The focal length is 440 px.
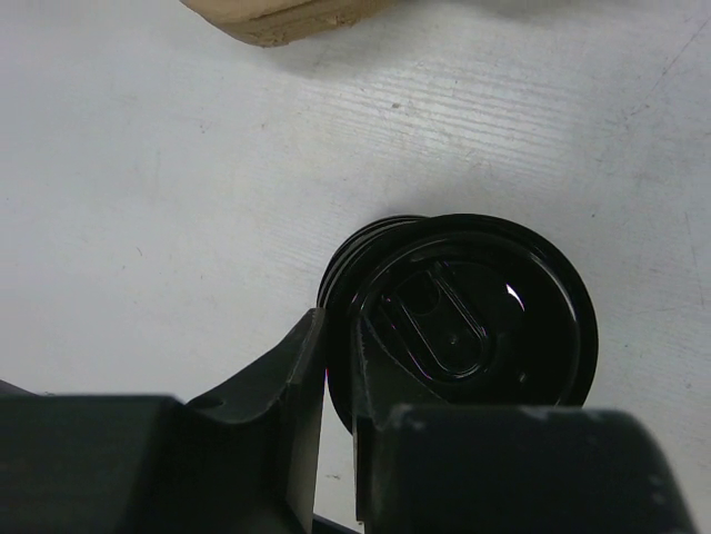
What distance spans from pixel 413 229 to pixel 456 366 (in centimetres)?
5.3

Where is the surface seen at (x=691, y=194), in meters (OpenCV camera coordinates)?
(0.160, -0.037, 0.204)

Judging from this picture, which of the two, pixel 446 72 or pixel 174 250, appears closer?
pixel 446 72

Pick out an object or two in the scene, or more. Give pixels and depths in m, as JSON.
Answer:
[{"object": "top lid", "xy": [478, 323], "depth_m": 0.160}]

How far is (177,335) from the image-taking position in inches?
11.55

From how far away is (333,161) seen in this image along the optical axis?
240mm

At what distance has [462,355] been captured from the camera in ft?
0.530

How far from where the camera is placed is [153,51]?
9.84 inches

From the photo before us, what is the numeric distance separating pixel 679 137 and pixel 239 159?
223 mm

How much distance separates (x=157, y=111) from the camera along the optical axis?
10.17 inches

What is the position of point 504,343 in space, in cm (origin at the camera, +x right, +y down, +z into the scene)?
(5.5, 2.6, 15.8)

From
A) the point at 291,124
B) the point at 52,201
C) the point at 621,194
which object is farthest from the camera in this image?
the point at 52,201

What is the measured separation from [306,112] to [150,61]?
10.0cm

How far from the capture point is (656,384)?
0.227 meters

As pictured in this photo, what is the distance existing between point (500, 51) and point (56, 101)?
267 mm

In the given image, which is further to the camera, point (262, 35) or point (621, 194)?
point (621, 194)

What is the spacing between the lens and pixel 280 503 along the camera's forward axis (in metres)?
0.066

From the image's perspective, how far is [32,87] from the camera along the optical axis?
0.275 meters
